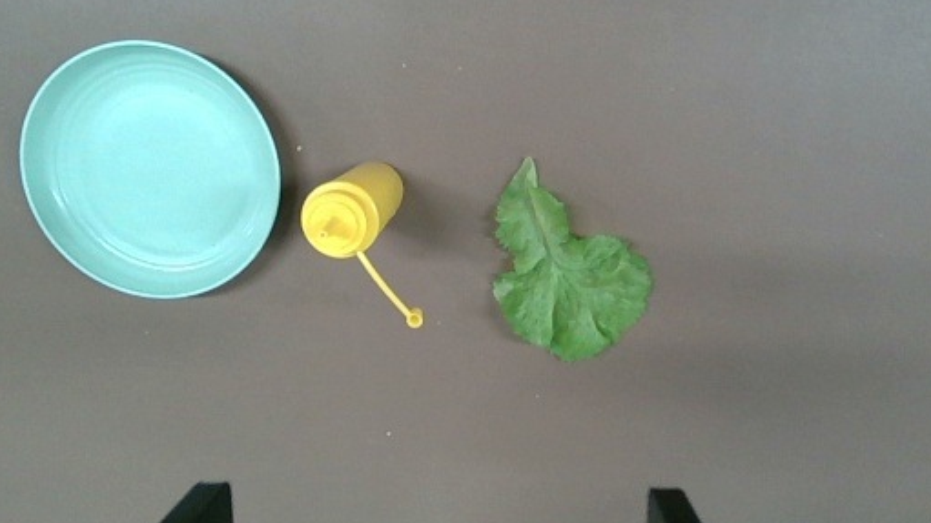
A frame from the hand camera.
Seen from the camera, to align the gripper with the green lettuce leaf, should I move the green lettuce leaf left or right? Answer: left
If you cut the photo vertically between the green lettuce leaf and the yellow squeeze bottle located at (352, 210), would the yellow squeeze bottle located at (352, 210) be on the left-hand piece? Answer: yes
